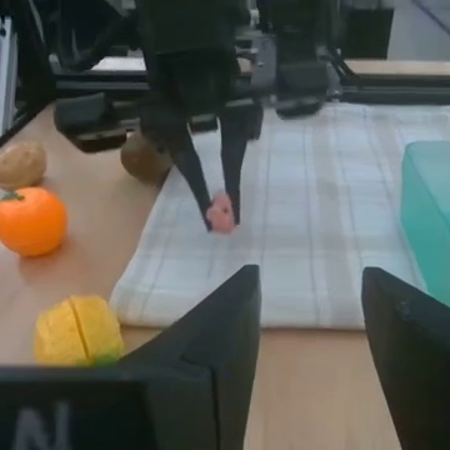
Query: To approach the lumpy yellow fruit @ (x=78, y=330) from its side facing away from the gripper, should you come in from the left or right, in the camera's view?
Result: left
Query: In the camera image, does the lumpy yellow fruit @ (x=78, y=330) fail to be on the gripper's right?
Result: yes
